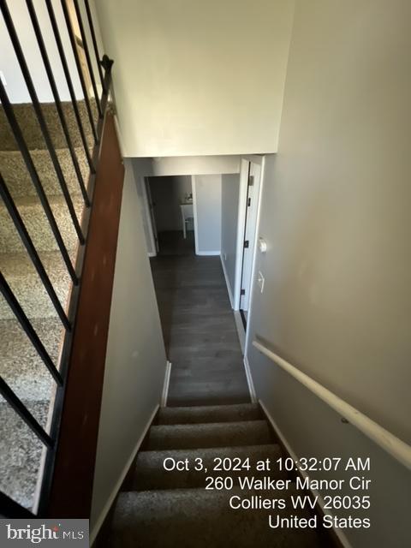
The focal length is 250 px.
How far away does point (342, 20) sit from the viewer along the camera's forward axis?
2.79ft

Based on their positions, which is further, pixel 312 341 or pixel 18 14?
pixel 18 14

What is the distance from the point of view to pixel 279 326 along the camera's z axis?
1648mm

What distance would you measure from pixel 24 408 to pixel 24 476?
345 mm

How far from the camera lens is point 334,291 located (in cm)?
96

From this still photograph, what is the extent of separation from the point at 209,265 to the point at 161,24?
12.8 feet

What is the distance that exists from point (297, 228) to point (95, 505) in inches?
61.0

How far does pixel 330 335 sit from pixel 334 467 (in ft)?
1.84

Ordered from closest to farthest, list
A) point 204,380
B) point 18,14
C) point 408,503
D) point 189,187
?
1. point 408,503
2. point 18,14
3. point 204,380
4. point 189,187

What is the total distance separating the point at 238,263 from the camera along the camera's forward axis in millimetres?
3365

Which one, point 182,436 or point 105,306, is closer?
point 105,306

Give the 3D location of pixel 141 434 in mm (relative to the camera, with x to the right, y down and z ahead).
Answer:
(-444, 1118, 1723)

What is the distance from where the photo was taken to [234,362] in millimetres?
3018

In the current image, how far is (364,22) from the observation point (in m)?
0.75

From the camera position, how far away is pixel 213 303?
396cm

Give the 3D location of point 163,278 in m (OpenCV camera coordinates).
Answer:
(-0.77, 0.09, 4.57)

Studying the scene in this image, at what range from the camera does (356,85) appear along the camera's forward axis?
79 cm

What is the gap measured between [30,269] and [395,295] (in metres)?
1.36

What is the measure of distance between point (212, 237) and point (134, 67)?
3.88 meters

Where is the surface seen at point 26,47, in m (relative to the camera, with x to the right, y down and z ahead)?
(-1.19, -1.50, 1.64)

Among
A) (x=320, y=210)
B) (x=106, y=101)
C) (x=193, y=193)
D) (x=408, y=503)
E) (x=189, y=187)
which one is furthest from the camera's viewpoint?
(x=189, y=187)

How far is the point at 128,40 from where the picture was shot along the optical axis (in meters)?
1.28
